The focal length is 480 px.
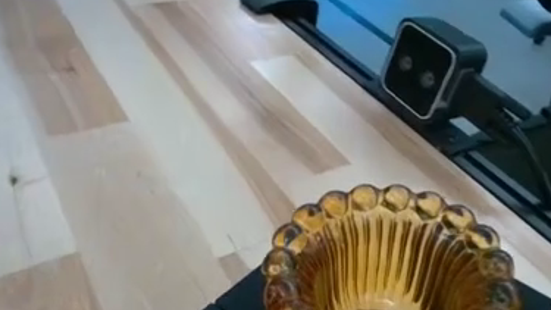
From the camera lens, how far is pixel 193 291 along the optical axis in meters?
0.18

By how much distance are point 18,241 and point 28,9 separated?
216 mm

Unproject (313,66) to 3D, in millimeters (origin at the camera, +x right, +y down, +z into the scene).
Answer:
(27, -60, 328)

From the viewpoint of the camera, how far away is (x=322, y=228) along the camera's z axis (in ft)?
0.31

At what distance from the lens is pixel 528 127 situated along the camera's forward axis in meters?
0.73

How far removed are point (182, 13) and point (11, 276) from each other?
246 mm

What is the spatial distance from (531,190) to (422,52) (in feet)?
0.32

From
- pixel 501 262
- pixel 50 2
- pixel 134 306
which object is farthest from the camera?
pixel 50 2

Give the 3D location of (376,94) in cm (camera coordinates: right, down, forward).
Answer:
(6.5, -3.8, 30.2)

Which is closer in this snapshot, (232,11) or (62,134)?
(62,134)

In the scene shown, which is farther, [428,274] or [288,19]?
[288,19]

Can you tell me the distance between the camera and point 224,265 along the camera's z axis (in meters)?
0.19

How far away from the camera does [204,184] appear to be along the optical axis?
0.744ft

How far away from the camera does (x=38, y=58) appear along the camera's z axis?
30.0 centimetres

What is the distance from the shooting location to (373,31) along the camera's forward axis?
2411 millimetres

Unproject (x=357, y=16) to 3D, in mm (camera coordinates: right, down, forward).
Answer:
(440, -727, 2528)

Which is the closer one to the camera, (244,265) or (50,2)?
(244,265)

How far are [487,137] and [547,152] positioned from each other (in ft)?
1.69

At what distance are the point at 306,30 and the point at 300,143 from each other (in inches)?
5.91

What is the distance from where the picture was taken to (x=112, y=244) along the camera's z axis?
7.63 inches

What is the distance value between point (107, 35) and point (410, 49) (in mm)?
197

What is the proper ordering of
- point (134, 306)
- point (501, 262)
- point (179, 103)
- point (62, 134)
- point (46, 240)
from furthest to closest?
1. point (179, 103)
2. point (62, 134)
3. point (46, 240)
4. point (134, 306)
5. point (501, 262)

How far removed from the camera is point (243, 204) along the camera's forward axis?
8.60 inches
